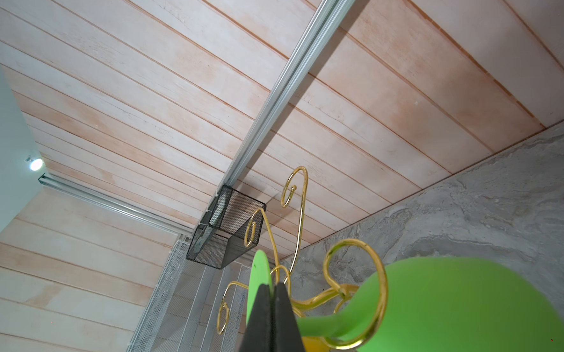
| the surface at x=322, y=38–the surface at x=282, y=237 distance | 68cm |
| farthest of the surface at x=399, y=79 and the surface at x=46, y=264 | The surface at x=46, y=264 |
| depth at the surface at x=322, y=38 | 28cm |
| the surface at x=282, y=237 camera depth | 83cm |
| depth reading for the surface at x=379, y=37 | 31cm |
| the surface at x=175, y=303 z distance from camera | 70cm |
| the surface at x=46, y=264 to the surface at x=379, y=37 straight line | 106cm |
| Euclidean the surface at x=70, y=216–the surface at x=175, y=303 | 48cm |
